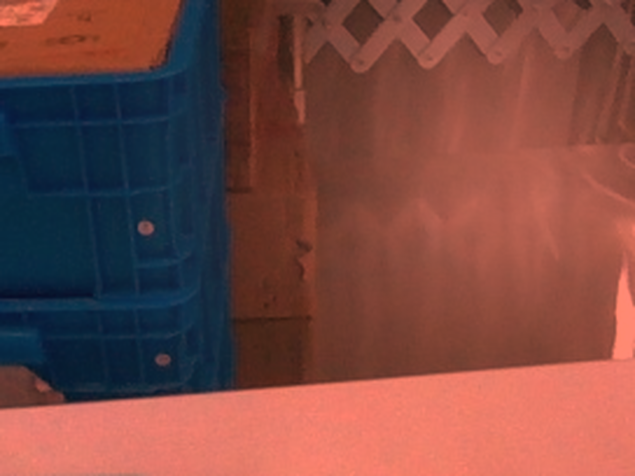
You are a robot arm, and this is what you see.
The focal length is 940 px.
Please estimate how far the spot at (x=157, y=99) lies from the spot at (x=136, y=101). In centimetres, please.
About 1.3 centimeters.
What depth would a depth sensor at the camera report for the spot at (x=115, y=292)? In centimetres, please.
About 62.6 centimeters.
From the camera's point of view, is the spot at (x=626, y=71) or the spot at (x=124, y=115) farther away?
The spot at (x=626, y=71).
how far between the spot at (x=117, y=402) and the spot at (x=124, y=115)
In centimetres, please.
About 18.9 centimeters.
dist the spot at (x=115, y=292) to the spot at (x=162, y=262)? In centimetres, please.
About 4.1 centimeters.
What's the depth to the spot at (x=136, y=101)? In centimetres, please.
About 56.1 centimeters.
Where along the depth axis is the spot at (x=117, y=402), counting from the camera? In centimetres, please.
About 60.5 centimeters.
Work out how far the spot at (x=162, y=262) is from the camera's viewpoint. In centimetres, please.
About 61.6 centimeters.
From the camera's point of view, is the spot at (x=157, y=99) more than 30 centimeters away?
Yep.
